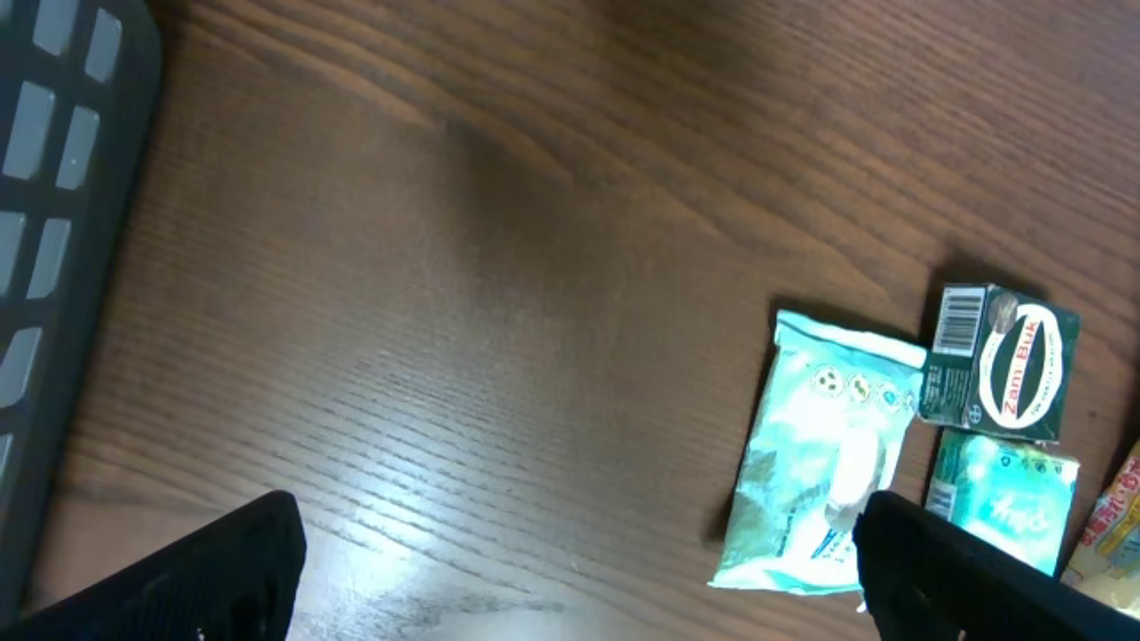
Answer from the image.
The overall length of the pale green packet at 845,381 works out to 117 millimetres.
